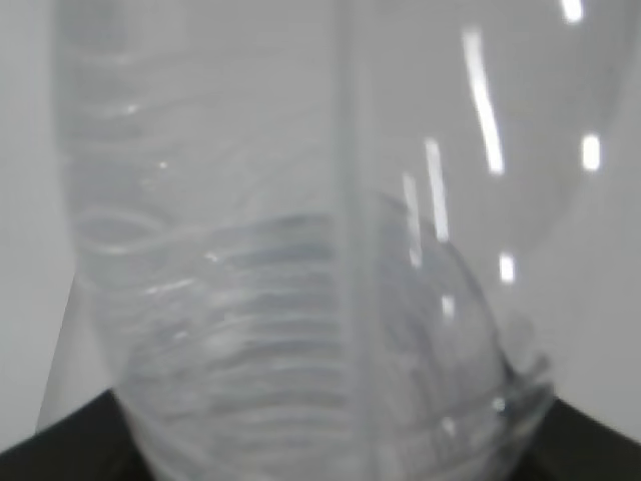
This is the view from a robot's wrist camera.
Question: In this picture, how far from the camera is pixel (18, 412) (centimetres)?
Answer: about 40.3 cm

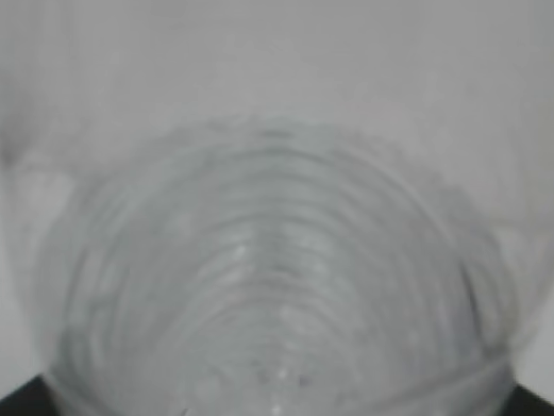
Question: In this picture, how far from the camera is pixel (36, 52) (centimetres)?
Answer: about 43.5 cm

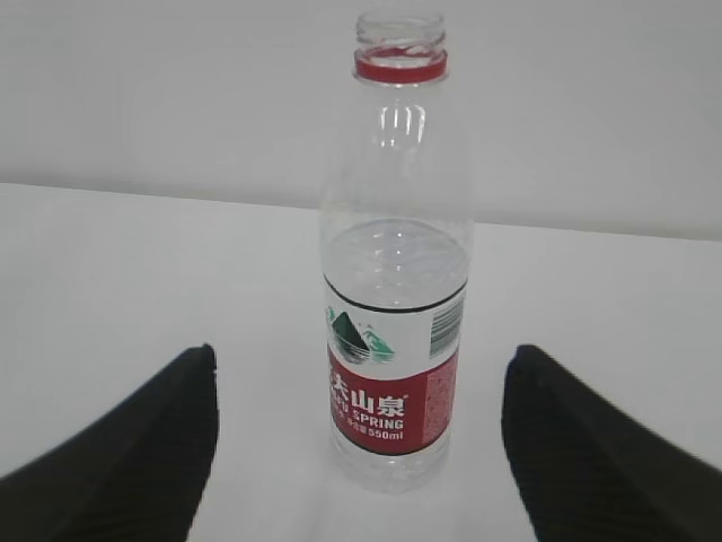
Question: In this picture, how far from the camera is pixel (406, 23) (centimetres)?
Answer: about 17.5 cm

